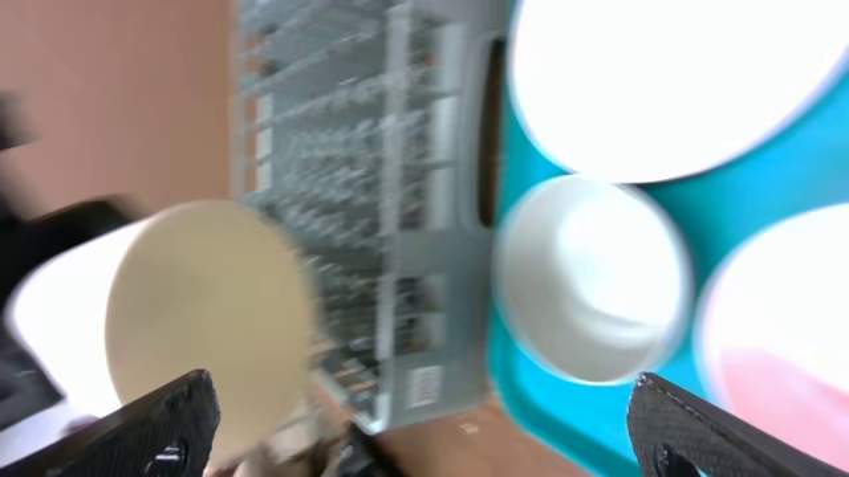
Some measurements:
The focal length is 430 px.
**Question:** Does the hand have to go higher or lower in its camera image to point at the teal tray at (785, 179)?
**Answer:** Up

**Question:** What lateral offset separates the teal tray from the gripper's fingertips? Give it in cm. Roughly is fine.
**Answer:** Right 17 centimetres

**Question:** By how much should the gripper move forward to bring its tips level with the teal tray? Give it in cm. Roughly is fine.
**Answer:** Approx. 13 centimetres

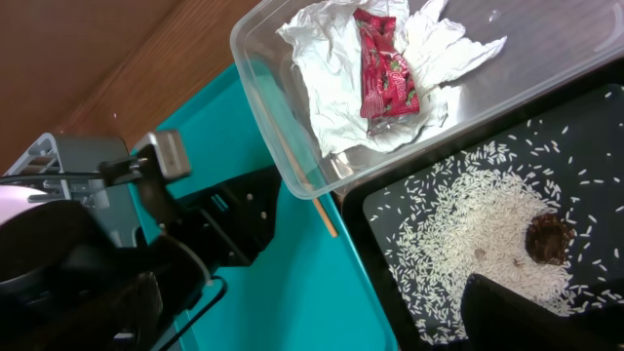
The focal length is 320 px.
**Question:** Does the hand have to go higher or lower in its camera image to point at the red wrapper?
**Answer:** Up

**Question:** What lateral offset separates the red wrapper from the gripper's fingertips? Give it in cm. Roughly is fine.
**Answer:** Right 7 centimetres

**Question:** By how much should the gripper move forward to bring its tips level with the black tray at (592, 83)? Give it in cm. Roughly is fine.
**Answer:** Approx. 20 centimetres

